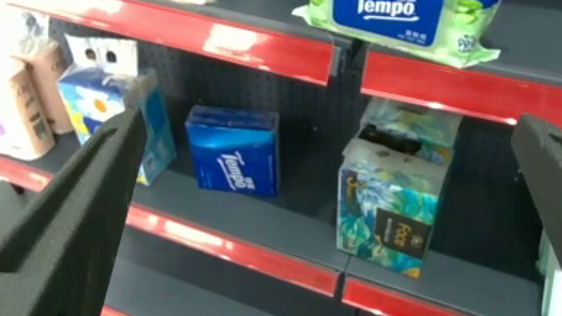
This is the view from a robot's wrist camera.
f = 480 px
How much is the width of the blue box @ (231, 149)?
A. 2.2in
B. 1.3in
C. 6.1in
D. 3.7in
C.
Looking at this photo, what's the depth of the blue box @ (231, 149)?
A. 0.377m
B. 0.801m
B.
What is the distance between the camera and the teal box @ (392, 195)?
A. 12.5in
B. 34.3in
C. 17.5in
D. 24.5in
D.
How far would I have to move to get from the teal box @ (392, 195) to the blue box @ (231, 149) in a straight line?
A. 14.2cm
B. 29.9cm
B.
